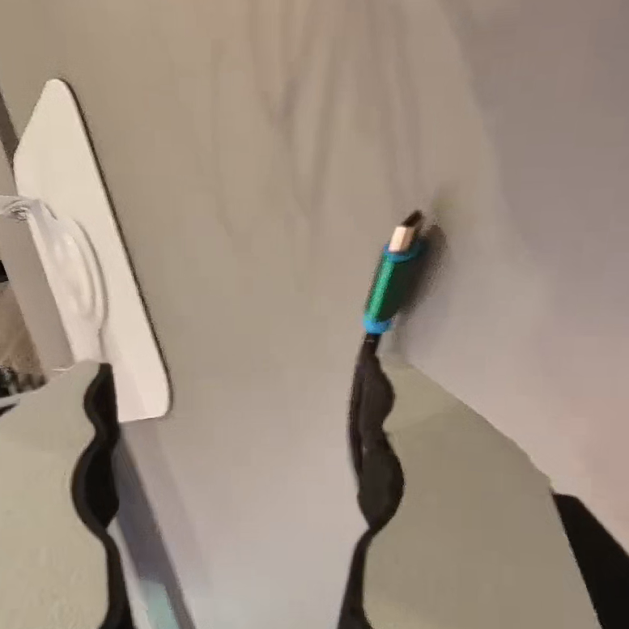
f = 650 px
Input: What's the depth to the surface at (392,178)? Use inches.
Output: 9.2 in.
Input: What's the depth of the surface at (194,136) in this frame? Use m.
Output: 0.320 m.
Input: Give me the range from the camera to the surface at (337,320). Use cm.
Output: 27.0 cm.
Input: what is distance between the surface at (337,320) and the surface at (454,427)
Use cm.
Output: 16.6 cm.
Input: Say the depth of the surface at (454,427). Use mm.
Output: 105 mm.
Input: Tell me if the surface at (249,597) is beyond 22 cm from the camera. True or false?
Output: True.
